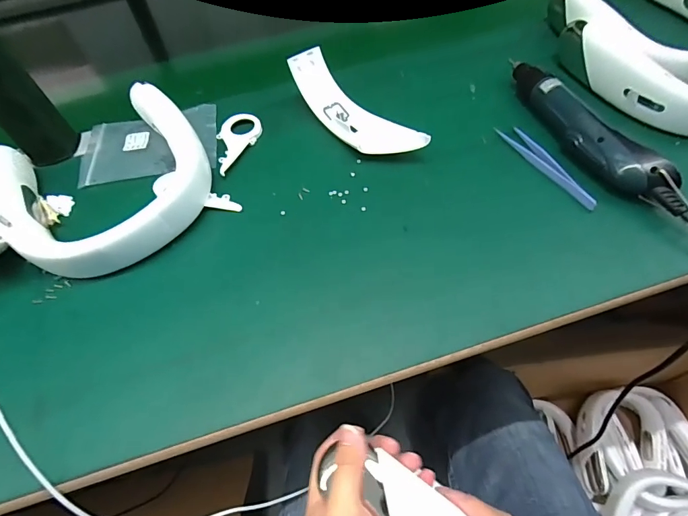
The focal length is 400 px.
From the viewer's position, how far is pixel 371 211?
389 millimetres

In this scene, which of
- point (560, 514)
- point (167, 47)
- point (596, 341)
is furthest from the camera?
point (167, 47)

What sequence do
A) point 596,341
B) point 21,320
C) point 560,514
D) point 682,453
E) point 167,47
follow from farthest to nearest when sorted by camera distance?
point 167,47, point 596,341, point 682,453, point 560,514, point 21,320

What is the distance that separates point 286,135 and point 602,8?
1.248 ft

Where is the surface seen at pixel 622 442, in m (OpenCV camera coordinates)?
(0.628, 0.416, 0.914)

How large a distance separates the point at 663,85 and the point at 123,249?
53.1cm

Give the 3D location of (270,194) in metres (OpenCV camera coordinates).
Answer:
(-0.074, -0.064, 0.408)

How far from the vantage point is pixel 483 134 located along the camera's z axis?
0.430m

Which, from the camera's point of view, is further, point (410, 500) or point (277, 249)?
point (277, 249)

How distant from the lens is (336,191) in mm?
405

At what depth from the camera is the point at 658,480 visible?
804mm

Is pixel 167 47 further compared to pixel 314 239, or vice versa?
pixel 167 47

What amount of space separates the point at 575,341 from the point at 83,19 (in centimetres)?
163.0

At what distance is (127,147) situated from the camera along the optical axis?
45.9 centimetres

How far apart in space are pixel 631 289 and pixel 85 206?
519mm

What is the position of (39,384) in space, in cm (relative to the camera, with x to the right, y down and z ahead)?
(-24.1, 10.1, 32.1)

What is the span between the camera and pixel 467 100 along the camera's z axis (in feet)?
1.537

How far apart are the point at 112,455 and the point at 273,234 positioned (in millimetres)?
213

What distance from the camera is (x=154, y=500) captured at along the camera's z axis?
2.008ft

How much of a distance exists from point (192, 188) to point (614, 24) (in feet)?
1.573

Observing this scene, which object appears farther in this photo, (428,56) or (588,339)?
(588,339)

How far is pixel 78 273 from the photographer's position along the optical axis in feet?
1.194

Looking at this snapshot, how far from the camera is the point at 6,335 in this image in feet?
1.137
